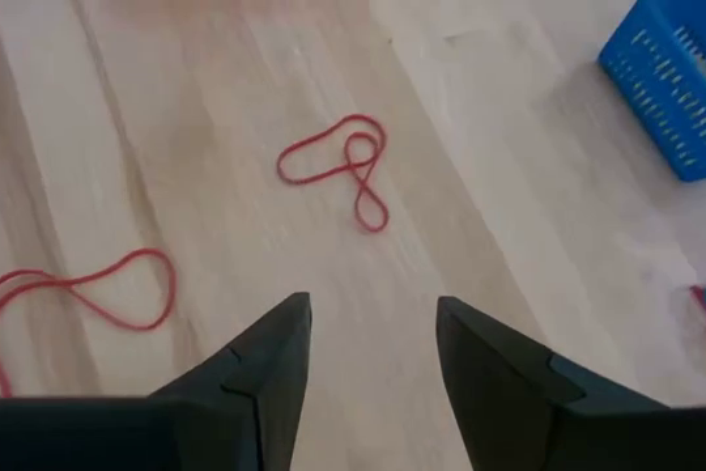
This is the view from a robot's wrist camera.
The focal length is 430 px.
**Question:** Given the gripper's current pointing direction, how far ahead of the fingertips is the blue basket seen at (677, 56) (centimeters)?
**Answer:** 21.9 cm more.

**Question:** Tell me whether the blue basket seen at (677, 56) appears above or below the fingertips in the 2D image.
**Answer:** The blue basket seen at (677, 56) appears above the fingertips in the 2D image.

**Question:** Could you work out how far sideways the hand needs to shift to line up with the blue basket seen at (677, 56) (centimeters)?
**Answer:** That's 22.2 cm right.

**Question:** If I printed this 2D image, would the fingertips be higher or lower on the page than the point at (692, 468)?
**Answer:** In the 2D image, the fingertips appear higher than the point at (692, 468).

